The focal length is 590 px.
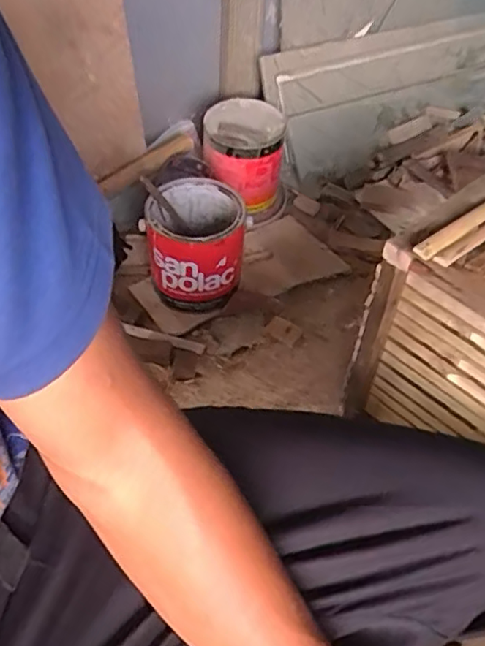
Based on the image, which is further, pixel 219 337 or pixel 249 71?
pixel 249 71

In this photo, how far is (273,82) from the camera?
111.6 cm

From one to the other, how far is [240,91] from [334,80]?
7.37 inches

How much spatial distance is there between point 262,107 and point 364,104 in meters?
0.239

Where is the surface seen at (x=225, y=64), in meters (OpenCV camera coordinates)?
(-0.033, -0.502, 1.125)

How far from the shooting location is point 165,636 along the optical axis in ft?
1.200

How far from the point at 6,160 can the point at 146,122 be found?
3.349 feet

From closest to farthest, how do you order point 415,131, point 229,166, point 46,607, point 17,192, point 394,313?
point 17,192 < point 46,607 < point 394,313 < point 229,166 < point 415,131

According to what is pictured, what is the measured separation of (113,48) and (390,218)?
591 millimetres

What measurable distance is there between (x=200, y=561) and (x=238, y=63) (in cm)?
102.4

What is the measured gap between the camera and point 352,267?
105.0cm

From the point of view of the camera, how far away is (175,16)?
1.071 m

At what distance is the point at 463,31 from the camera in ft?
4.179

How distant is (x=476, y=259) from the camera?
0.603 m

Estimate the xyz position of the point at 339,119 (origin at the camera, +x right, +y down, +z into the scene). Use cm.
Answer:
(19.5, -41.2, 117.8)

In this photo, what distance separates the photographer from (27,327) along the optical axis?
0.235 meters

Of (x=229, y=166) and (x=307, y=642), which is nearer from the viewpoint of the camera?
(x=307, y=642)

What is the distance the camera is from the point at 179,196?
95.8cm

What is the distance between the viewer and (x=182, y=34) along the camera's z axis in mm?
1089

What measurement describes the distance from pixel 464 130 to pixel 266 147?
519mm

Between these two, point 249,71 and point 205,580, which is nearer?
point 205,580

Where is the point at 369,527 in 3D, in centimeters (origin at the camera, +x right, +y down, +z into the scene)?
(7.9, 12.9, 37.2)

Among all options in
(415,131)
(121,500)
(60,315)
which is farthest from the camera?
(415,131)
